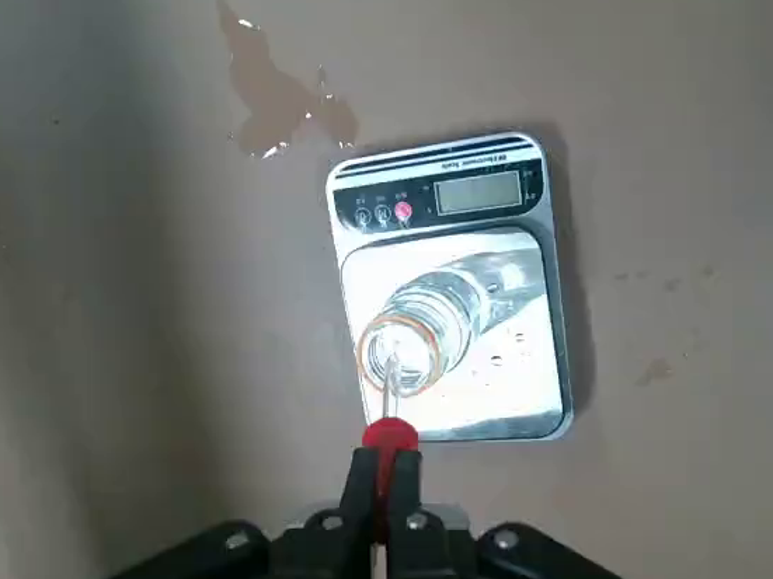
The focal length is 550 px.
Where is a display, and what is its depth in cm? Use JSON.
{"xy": [477, 195], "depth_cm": 34.6}
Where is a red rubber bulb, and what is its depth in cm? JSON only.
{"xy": [392, 435], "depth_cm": 16.1}
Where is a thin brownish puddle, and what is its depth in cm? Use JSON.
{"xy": [279, 94], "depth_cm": 38.9}
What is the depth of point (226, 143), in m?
0.408
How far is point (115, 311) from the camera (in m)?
0.468
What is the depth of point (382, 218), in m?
0.366
